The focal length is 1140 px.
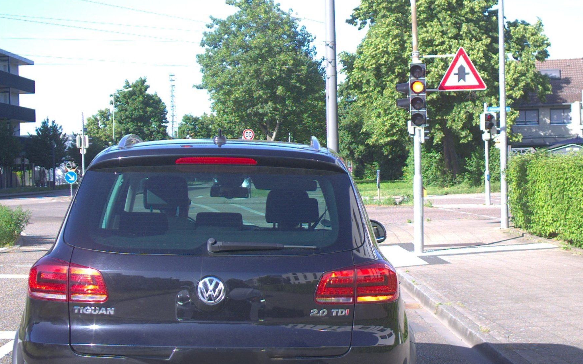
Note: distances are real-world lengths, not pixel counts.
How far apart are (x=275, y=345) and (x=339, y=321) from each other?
29 cm

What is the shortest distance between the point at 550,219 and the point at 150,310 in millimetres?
16946

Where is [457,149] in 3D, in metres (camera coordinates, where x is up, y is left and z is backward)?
(1.48, -7.56, -51.76)

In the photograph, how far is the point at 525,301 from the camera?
1217 cm

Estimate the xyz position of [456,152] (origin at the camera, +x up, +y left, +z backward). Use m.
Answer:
(1.32, -7.50, -51.77)

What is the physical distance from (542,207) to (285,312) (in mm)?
17221

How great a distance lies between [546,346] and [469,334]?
135 centimetres

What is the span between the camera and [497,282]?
1402 centimetres

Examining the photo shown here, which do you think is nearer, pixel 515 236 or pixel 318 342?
pixel 318 342

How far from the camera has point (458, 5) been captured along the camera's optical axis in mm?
50841

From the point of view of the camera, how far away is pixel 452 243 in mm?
21801

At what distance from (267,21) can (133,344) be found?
6466 centimetres

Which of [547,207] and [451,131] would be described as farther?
[451,131]

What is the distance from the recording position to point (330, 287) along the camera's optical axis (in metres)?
4.75

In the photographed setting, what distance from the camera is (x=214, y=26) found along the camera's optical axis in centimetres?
6886

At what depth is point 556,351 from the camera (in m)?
8.90

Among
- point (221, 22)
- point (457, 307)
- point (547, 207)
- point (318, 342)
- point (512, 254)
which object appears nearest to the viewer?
point (318, 342)

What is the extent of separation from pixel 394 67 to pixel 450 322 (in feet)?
137

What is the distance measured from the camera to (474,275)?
1502 centimetres

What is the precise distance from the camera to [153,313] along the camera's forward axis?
183 inches

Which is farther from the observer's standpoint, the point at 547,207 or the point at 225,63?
the point at 225,63

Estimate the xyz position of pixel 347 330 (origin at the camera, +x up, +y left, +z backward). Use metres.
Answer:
(-0.62, -0.23, -4.78)

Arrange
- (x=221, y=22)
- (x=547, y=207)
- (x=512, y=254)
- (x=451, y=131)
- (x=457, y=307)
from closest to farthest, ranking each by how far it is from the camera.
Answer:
(x=457, y=307)
(x=512, y=254)
(x=547, y=207)
(x=451, y=131)
(x=221, y=22)
